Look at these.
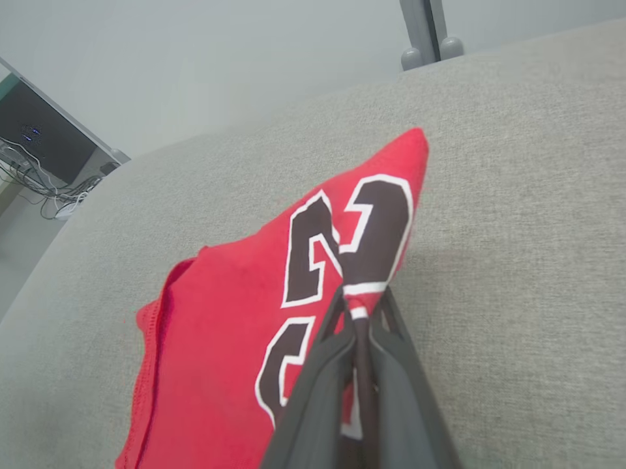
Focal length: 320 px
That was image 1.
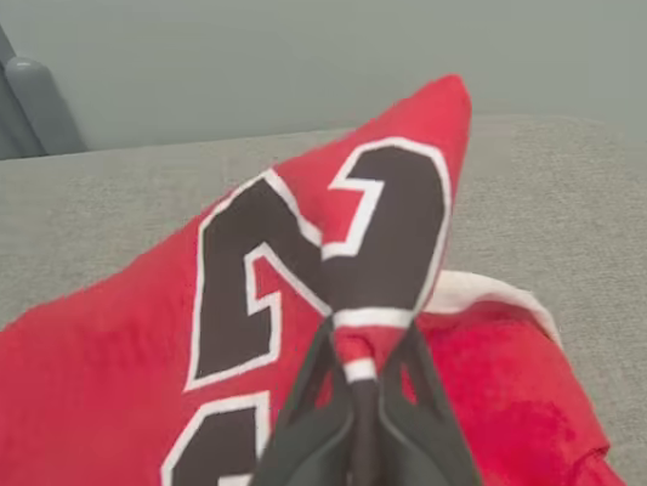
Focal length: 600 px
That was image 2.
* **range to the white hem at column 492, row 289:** 0.206 m
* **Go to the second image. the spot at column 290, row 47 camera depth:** 0.610 m
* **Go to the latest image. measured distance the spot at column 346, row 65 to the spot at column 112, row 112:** 0.258 m
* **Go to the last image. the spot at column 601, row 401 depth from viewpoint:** 0.239 m
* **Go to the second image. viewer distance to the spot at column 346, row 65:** 0.630 m
